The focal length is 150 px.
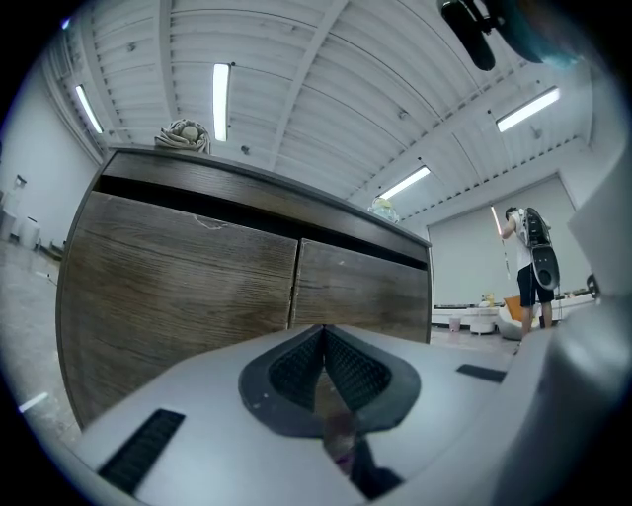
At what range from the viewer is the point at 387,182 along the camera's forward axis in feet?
8.865

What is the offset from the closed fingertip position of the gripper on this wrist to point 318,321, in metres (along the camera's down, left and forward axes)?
(0.047, 0.009, 0.097)

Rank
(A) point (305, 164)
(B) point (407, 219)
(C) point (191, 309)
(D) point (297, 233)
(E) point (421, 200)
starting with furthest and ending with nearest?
(B) point (407, 219), (E) point (421, 200), (A) point (305, 164), (D) point (297, 233), (C) point (191, 309)

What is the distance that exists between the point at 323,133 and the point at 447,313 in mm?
4272

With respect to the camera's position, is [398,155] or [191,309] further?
[398,155]

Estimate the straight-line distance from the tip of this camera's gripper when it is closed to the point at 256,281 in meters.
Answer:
0.115

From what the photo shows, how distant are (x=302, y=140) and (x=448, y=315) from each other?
14.592 feet

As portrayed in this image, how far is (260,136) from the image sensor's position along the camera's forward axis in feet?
6.669

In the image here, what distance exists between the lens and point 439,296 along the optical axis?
9.645 ft

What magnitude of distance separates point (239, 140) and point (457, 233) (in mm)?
4960

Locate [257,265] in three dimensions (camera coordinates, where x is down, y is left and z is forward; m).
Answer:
(0.017, 0.081, 0.186)

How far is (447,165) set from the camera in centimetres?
200.6

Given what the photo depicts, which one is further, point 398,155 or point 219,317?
point 398,155

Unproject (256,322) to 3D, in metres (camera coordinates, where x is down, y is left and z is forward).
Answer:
(0.088, 0.079, 0.170)

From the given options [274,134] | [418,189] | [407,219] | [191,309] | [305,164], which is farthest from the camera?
[407,219]

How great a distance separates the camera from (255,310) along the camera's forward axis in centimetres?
17.3

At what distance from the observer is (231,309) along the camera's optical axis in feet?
0.526

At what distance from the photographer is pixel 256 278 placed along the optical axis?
7.18 inches

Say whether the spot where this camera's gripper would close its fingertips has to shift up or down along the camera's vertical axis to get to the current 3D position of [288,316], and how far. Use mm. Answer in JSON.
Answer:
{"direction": "down", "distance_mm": 33}

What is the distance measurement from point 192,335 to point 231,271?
0.094 m

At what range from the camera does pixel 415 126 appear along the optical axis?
1.539m

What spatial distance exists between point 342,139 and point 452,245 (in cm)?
336.1

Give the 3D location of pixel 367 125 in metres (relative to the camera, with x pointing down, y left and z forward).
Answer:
(-1.846, -0.703, 1.715)

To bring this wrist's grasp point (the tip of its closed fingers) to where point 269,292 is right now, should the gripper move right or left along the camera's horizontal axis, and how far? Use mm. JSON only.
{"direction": "left", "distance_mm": 73}

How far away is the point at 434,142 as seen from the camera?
1.587 m

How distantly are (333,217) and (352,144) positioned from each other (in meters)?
2.564
